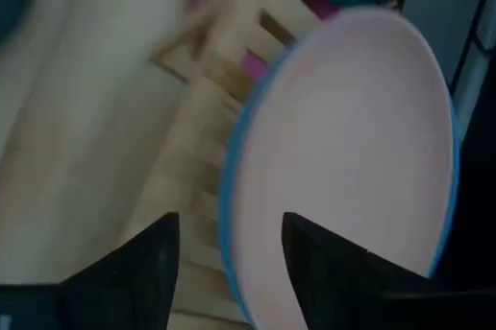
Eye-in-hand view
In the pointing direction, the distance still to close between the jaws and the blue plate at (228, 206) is 26 mm.
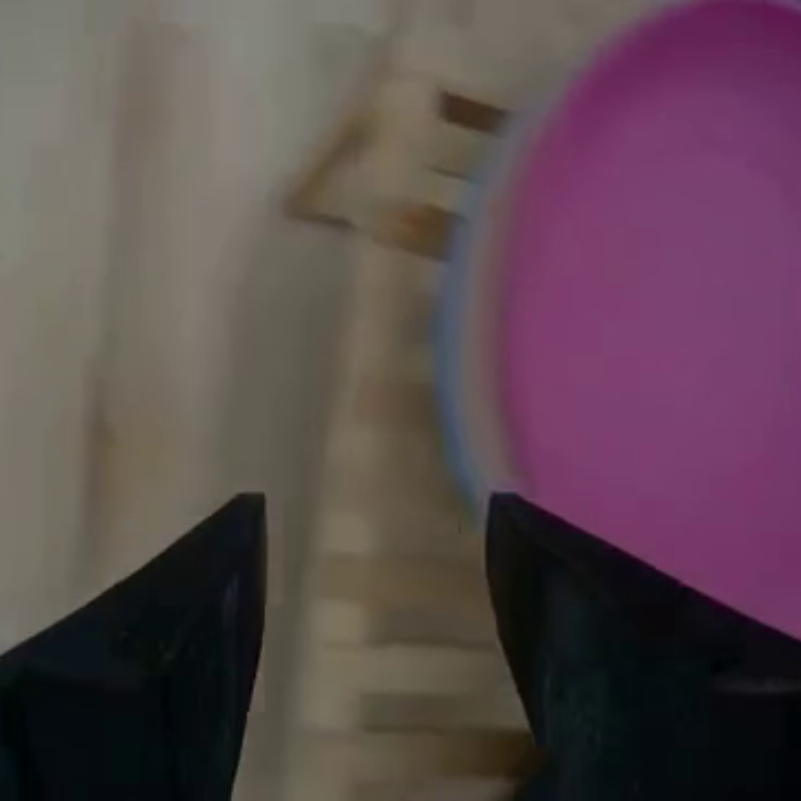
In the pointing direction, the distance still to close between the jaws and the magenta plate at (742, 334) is 99 mm.
